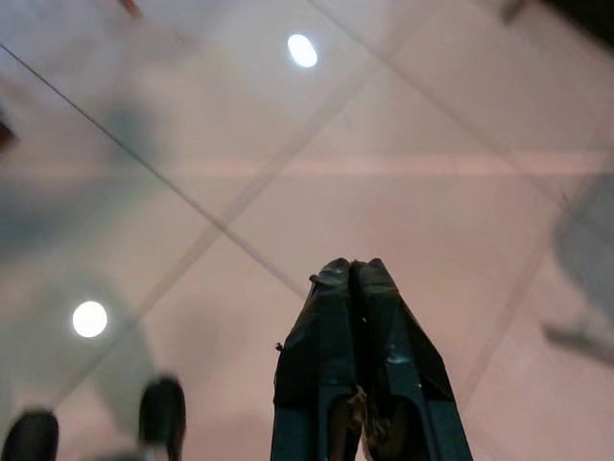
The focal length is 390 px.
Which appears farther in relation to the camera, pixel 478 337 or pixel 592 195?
pixel 592 195

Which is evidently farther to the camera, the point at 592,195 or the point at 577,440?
the point at 592,195

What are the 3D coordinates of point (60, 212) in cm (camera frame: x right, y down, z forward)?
(-52.1, -3.0, 81.2)

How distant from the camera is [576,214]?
96.1 centimetres

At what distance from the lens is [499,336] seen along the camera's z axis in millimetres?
842

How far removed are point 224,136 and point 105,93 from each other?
276 mm

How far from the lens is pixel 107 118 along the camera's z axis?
84.3 centimetres

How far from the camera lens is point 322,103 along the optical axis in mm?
932

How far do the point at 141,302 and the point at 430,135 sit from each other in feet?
2.44

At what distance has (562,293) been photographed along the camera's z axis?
893 millimetres

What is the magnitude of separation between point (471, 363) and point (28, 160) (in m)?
1.03

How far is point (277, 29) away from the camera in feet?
3.19

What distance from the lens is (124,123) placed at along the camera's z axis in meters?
0.84

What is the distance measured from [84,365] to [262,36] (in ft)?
2.65

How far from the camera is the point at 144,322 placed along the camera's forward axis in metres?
0.72

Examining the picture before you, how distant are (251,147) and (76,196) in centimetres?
38.3

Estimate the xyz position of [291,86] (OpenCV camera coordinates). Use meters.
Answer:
(-0.045, -0.333, 0.930)

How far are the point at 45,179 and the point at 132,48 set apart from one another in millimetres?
348

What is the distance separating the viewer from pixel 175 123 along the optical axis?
85.5cm

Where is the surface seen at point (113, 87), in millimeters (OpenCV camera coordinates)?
(-434, -306, 857)
